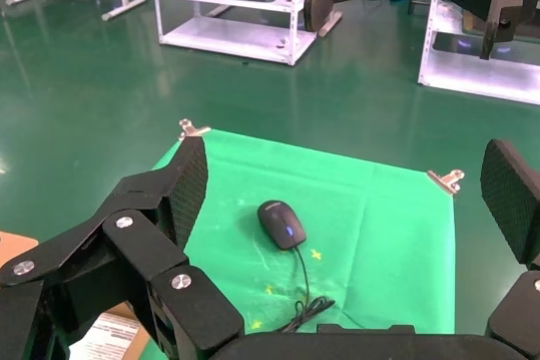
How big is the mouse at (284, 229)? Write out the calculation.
Physical size ≈ 9.0 cm
Edges: (267, 201), (295, 247)
Size in the image = sqrt((295 - 267)^2 + (247 - 201)^2) = 54 px
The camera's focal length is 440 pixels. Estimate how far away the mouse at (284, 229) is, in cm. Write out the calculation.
Depth = focal length * physical size / size in the image = 440 * 9.0 / 54 = 73.3 cm
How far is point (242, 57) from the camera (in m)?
2.592
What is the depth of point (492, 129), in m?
2.068
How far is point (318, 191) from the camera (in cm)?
83.2
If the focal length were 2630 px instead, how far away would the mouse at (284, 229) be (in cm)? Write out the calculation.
Depth = focal length * physical size / size in the image = 2630 * 9.0 / 54 = 438.3 cm
